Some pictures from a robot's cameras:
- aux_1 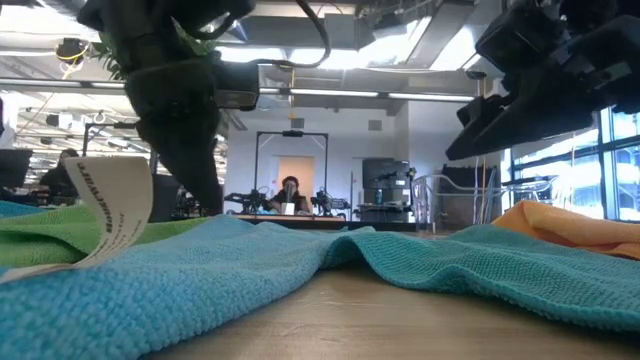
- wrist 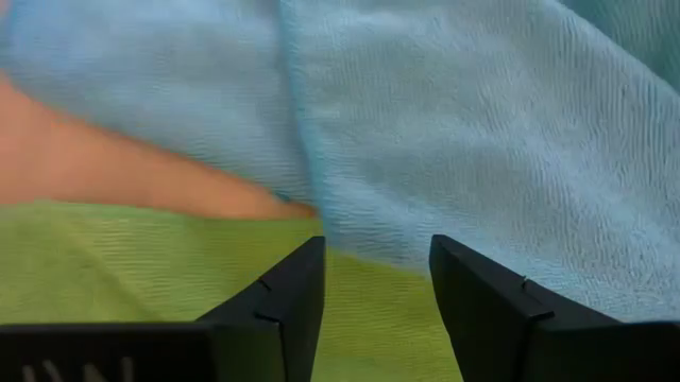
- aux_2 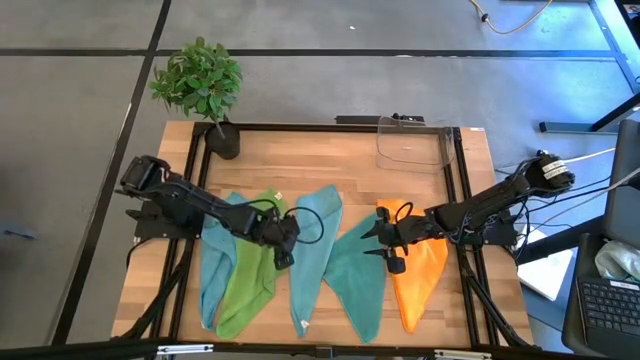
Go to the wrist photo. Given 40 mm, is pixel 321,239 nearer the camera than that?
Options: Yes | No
No
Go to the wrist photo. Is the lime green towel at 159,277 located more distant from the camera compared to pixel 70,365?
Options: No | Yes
Yes
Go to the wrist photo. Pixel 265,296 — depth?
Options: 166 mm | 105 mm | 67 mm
67 mm
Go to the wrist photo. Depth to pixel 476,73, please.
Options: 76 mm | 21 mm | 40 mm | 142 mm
142 mm
